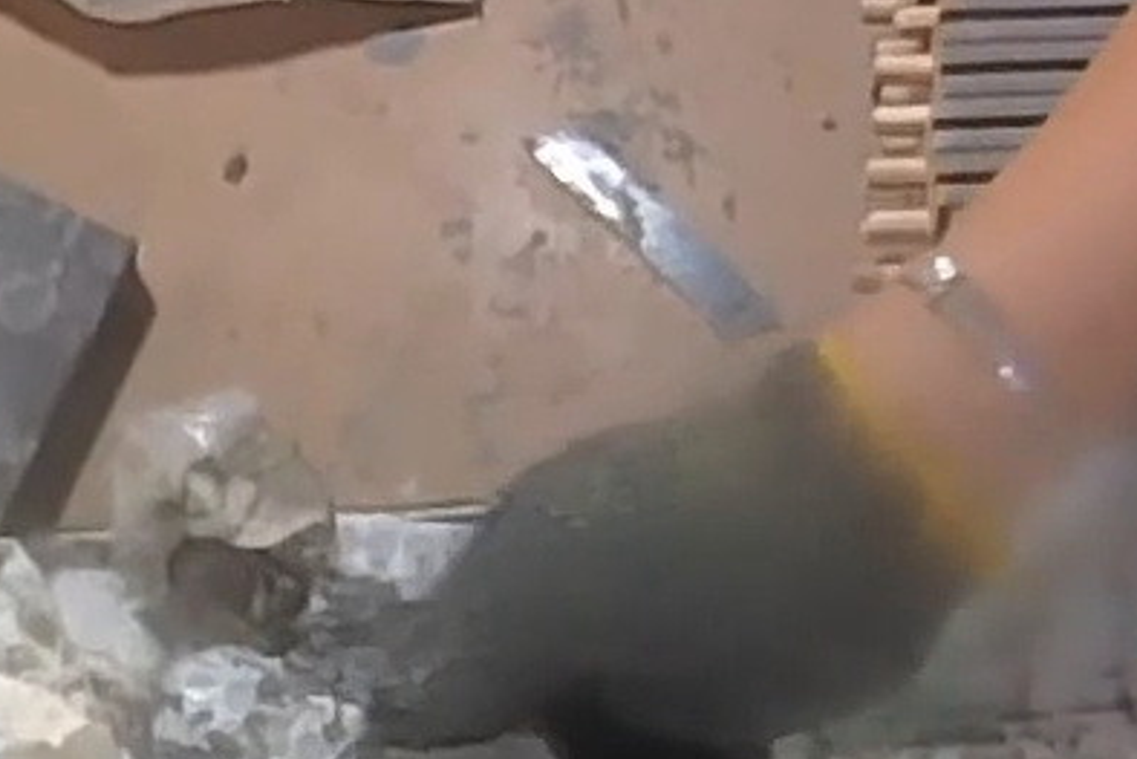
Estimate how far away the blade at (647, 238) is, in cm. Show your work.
Opposite edges: (552, 131), (765, 333)
Physical size ~ 9.3 cm
Size in the image = sqrt((765 - 552)**2 + (333 - 131)**2) = 294 px
Focal length ~ 1760 px
Depth = focal length * physical size / size in the image = 1760 * 9.3 / 294 = 55.7 cm
